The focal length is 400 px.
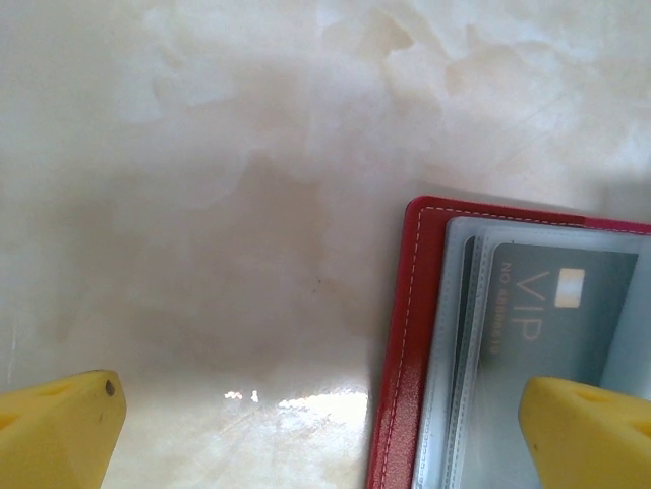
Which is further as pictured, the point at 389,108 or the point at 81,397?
the point at 389,108

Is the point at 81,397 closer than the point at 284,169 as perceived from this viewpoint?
Yes

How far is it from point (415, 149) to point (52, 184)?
9.5 cm

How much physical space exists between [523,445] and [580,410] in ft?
0.195

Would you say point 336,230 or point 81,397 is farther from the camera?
point 336,230

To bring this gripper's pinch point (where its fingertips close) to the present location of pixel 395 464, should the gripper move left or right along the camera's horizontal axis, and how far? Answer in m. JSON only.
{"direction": "right", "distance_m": 0.022}

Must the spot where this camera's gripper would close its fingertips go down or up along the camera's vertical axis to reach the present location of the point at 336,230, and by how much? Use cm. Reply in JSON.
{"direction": "up", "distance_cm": 3.9}

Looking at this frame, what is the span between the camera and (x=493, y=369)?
0.383ft

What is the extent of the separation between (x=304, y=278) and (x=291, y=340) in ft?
0.059

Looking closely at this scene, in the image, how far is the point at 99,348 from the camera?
104 mm

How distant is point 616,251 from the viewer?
0.393 feet

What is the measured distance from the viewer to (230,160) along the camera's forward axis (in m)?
0.104

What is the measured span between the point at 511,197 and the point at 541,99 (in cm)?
3.0

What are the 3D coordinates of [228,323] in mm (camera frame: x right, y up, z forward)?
(-25, -20, 109)

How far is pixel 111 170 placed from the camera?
9.9 cm

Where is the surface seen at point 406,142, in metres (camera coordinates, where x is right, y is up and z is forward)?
(0.024, 0.029, 0.111)

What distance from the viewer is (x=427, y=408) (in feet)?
0.380

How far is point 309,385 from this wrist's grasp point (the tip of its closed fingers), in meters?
0.022

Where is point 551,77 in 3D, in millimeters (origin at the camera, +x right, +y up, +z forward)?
(68, 50, 116)

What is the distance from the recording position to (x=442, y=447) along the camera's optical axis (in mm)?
117

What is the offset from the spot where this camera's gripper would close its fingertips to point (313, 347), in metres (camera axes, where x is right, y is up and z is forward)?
(-0.002, 0.006, 0.020)

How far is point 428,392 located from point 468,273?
36 mm

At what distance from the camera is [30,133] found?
95 mm

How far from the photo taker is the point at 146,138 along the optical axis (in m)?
0.100
